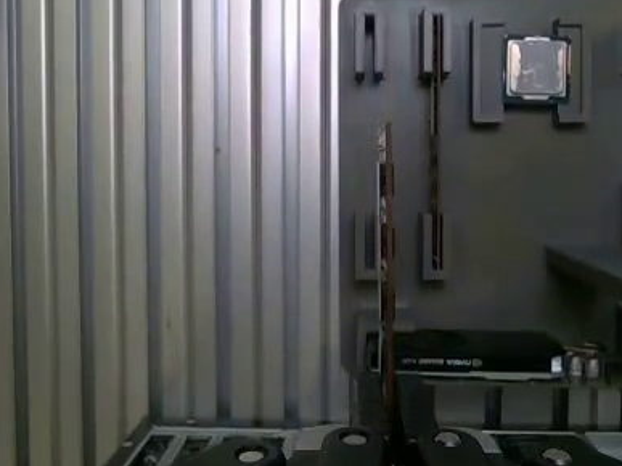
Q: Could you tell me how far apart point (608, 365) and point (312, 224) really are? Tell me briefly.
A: 169 mm or so.
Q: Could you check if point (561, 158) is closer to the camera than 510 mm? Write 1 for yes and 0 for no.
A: 1
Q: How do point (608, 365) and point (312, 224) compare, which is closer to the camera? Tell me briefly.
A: Point (608, 365) is nearer.
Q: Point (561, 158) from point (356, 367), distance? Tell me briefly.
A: The distance is about 164 mm.
